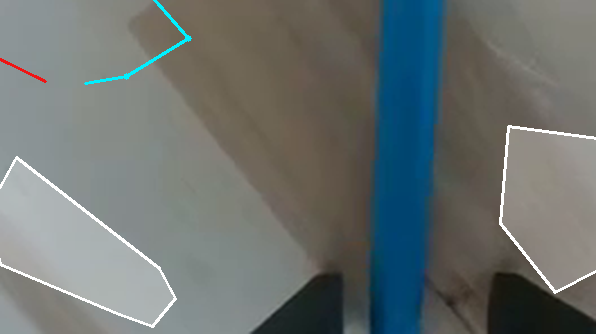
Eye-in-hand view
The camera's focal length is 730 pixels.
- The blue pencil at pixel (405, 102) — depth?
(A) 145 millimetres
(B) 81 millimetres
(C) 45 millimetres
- B
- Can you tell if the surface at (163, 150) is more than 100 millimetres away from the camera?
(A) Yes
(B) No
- B
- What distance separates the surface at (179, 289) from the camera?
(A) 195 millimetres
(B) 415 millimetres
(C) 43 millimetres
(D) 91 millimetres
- D
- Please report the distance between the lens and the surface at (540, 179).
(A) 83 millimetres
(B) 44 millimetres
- A
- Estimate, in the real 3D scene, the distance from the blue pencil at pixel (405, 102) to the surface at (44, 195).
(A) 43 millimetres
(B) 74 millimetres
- A
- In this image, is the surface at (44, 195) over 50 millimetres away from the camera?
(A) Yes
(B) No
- A
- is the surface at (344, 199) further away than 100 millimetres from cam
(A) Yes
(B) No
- B
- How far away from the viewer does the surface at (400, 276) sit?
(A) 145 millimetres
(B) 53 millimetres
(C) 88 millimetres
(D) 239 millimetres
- C
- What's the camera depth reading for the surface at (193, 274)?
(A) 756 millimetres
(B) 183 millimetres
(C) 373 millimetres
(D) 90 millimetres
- D
